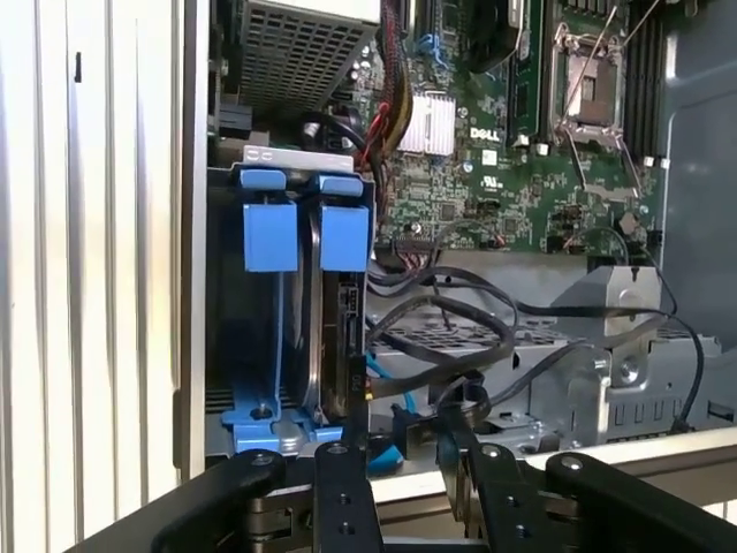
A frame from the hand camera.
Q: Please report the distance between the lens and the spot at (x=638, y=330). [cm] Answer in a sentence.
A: Along the camera's viewing axis, the spot at (x=638, y=330) is 26.9 centimetres out.
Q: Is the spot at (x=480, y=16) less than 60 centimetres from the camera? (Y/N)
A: Y
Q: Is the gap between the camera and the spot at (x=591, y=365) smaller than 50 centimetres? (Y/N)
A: Y
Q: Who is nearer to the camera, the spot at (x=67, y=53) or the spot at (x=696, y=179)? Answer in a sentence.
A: Of the two, the spot at (x=67, y=53) and the spot at (x=696, y=179), the one nearest the camera is the spot at (x=67, y=53).
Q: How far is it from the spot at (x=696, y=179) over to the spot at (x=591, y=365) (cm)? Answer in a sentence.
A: The actual distance between the spot at (x=696, y=179) and the spot at (x=591, y=365) is close to 27.7 centimetres.
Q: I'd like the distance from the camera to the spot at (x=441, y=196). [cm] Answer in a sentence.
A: Seen from the camera, the spot at (x=441, y=196) lies at a depth of 35.0 centimetres.
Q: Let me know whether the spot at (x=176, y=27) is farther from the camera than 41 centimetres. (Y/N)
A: N
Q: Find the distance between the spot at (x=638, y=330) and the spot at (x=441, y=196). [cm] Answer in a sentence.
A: The distance separating the spot at (x=638, y=330) and the spot at (x=441, y=196) is roughly 16.2 centimetres.
